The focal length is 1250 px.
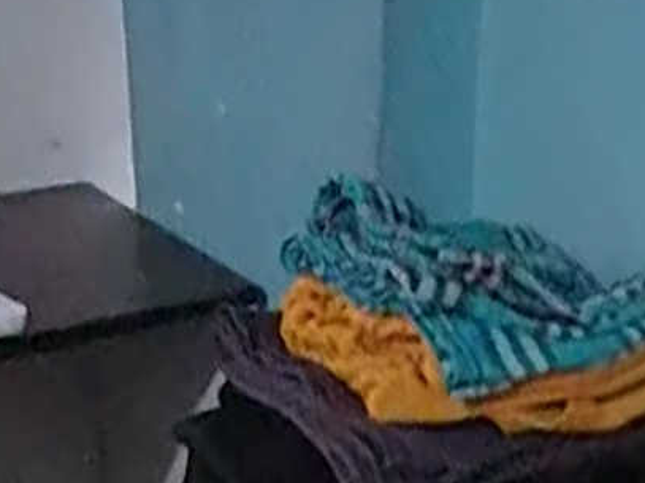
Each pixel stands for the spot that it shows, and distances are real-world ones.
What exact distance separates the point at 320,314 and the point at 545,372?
0.134 m

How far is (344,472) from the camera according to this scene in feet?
1.872

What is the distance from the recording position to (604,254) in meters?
0.842

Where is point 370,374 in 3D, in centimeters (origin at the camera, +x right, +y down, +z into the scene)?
(2.3, 6.3, 59.2)

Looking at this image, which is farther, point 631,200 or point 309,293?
point 631,200

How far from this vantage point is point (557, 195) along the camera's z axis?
0.858 m

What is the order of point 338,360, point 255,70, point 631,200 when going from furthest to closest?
point 255,70 > point 631,200 > point 338,360

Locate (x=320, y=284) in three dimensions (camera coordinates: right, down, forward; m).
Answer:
(-0.001, 0.022, 0.645)

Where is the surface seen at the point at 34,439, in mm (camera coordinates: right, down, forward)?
(-210, 144, 903)

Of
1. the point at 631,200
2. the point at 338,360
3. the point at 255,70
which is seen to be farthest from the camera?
the point at 255,70

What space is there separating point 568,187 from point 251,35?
1.336 ft

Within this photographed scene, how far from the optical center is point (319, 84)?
4.071 feet

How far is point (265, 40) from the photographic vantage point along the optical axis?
3.816 feet

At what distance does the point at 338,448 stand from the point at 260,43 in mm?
652

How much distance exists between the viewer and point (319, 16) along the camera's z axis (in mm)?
1176

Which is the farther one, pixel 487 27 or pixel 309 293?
pixel 487 27

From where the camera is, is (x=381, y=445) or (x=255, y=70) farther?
(x=255, y=70)

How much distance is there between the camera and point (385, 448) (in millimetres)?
570

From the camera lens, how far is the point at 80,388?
0.893 meters

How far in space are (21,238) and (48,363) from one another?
0.272 meters

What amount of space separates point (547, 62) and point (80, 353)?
374mm

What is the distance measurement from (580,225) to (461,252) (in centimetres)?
32.0

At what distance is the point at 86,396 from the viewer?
0.904 meters
